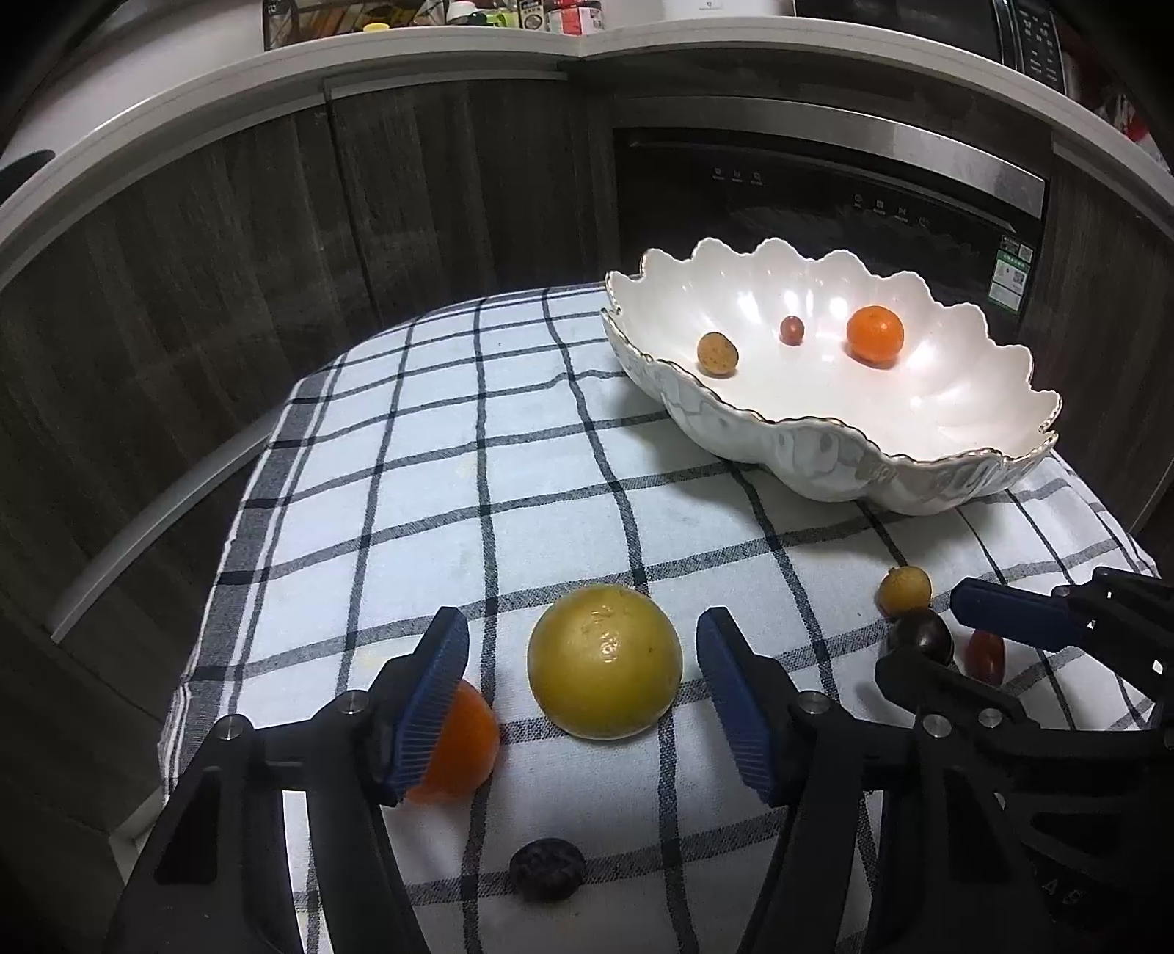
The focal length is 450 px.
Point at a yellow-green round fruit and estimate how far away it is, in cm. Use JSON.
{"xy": [605, 650], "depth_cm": 11.5}
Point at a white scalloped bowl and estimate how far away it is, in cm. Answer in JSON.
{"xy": [931, 432], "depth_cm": 21.5}
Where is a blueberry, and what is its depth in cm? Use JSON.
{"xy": [548, 869], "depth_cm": 9.1}
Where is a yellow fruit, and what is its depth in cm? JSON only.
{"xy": [902, 591], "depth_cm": 13.9}
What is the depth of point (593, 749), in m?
0.13
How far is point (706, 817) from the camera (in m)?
0.11
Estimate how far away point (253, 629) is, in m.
0.16
